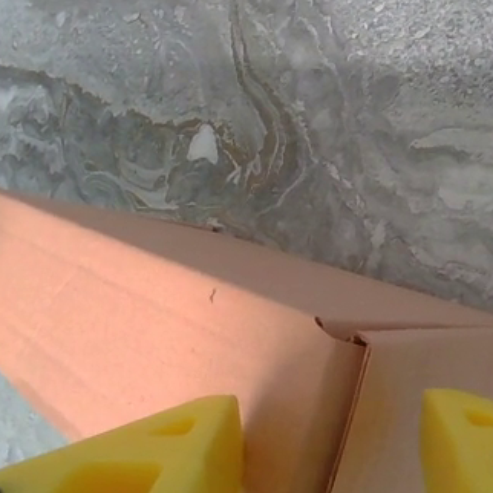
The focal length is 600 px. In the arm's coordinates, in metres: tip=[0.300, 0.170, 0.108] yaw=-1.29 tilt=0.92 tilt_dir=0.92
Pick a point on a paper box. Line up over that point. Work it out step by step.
Paper box: at (117, 316)
Spot straight below the gripper: (331, 419)
Offset right in the picture: about -0.050 m
Offset up in the picture: about 0.018 m
Picture right, in the arm's axes = (cos(yaw), sin(yaw)) = (cos(-1.29), sin(-1.29)) = (0.277, -0.961)
Picture up, in the arm's axes = (-sin(yaw), cos(yaw)) = (0.961, 0.277)
Move = offset right * picture right + offset up * picture up = -0.050 * (0.277, -0.961) + 0.018 * (0.961, 0.277) = (0.003, 0.053) m
New position = tip + move = (0.300, 0.170) + (0.003, 0.053) = (0.303, 0.223) m
Length of the move = sqrt(0.003^2 + 0.053^2) = 0.053 m
Already lined up (within 0.02 m)? 0.053 >= 0.02, so no
